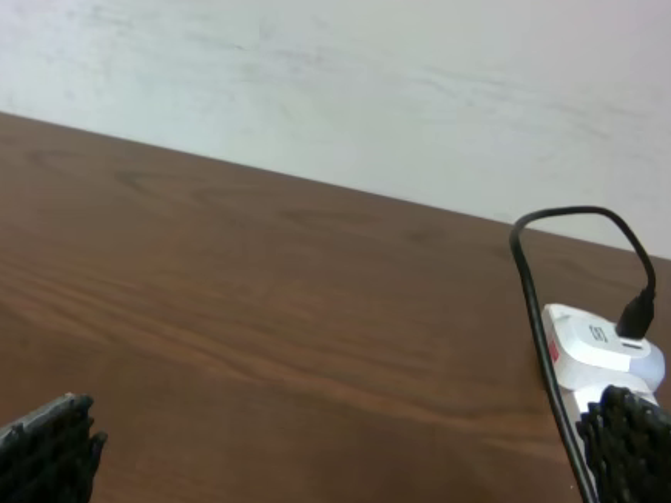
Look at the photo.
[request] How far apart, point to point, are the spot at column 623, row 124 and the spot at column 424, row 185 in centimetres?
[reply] 22.3 centimetres.
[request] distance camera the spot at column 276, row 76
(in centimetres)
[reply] 58.2 centimetres.
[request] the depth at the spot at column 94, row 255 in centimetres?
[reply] 42.0 centimetres.
